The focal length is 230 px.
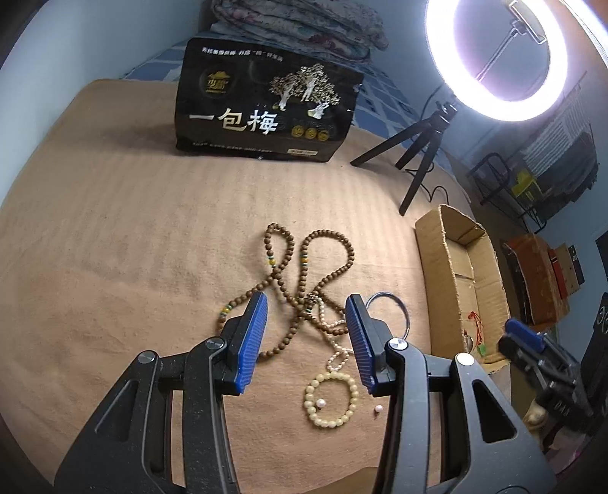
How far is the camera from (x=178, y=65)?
412 mm

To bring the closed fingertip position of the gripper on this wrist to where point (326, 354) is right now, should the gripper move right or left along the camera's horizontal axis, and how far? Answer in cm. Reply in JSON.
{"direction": "right", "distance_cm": 2.2}

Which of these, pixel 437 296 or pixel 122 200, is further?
pixel 437 296

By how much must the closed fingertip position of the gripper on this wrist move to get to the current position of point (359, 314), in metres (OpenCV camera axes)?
(0.025, -0.001, -0.030)

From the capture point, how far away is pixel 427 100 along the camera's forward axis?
135.8cm

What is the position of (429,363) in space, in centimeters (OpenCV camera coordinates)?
(4.5, 4.5, 6.8)

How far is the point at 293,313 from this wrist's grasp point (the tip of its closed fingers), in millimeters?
102

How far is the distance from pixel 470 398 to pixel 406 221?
357 millimetres

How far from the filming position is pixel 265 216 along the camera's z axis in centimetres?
26.8

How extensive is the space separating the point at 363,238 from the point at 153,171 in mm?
288

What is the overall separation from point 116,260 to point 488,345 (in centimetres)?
54.7

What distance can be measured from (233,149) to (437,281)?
0.332m

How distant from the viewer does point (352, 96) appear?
27.9 cm

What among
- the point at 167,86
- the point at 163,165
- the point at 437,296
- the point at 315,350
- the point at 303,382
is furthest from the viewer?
the point at 167,86

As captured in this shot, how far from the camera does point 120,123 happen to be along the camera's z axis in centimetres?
24.4

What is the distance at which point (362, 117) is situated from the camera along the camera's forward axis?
553mm

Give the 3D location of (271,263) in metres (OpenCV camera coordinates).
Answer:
(-0.032, 0.023, 0.229)

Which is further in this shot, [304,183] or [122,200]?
[304,183]

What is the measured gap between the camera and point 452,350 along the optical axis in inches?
8.63

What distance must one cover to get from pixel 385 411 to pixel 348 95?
40.1 centimetres

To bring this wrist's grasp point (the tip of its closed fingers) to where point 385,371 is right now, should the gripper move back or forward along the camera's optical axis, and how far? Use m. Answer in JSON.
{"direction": "back", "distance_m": 0.061}

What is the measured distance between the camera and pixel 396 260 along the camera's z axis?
0.313m

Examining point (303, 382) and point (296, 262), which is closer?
point (303, 382)

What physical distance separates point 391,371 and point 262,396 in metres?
0.155

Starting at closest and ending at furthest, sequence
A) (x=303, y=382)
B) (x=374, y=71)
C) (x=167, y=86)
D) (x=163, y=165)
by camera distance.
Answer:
(x=303, y=382)
(x=163, y=165)
(x=167, y=86)
(x=374, y=71)

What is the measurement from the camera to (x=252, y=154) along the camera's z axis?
30.6 centimetres

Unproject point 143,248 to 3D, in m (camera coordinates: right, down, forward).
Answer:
(-0.161, 0.009, 0.193)
